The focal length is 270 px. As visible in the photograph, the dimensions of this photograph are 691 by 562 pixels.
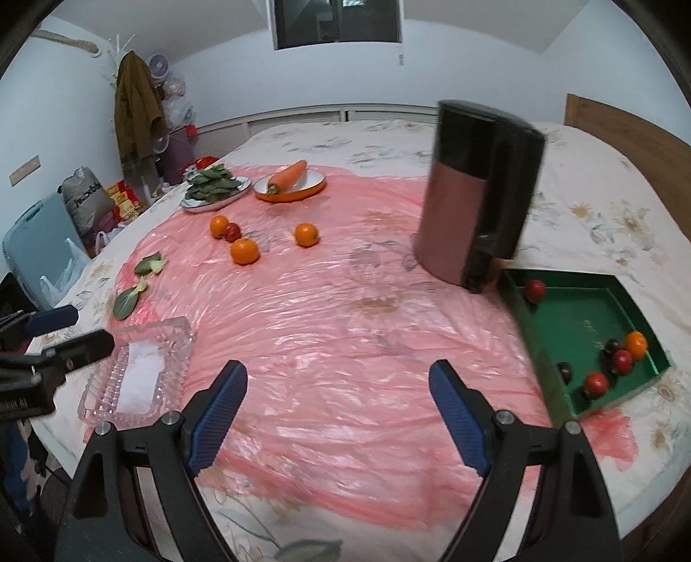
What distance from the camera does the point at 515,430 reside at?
0.198 ft

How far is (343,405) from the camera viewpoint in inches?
8.14

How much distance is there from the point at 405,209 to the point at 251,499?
0.490 m

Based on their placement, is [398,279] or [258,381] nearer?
[258,381]

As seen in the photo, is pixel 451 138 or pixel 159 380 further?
pixel 451 138

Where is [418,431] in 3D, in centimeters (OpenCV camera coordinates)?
(6.4, 11.2, 18.4)

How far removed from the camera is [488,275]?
12.65 inches

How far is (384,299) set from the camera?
30.8 centimetres

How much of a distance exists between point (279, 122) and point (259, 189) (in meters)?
1.658

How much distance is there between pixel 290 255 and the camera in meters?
0.390

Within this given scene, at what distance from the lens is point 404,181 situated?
0.556 m

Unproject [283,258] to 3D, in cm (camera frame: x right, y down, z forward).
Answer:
(-8.1, -4.7, 38.4)

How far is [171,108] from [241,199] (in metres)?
1.870

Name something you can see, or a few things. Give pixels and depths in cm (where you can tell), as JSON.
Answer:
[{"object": "clear glass dish", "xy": [138, 372]}, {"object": "orange", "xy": [636, 345]}, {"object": "green tray", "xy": [583, 311]}, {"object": "pink plastic sheet", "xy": [337, 337], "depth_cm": 26.7}, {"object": "small red fruit", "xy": [233, 232], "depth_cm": 42.5}]

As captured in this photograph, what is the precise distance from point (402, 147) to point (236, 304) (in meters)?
0.825

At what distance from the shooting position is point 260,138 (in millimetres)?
1129

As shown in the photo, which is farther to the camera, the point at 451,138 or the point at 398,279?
the point at 398,279

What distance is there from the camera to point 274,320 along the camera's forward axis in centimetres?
28.9
